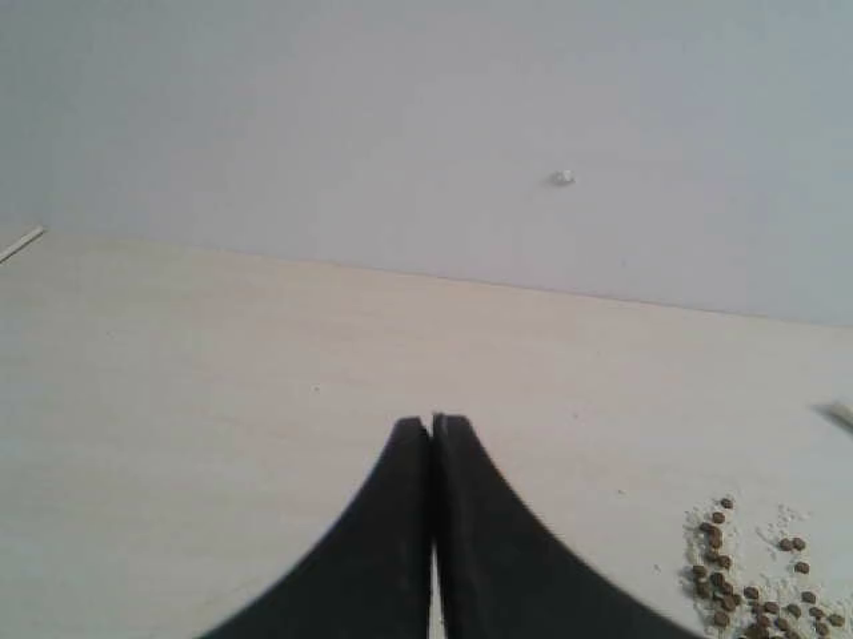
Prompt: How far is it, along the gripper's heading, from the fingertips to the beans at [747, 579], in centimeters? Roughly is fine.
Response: About 20 centimeters.

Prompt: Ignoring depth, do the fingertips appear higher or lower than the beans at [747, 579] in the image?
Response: Higher.

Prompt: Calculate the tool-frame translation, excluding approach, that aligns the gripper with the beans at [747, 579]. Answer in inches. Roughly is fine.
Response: 7 inches to the right / 9 inches down.

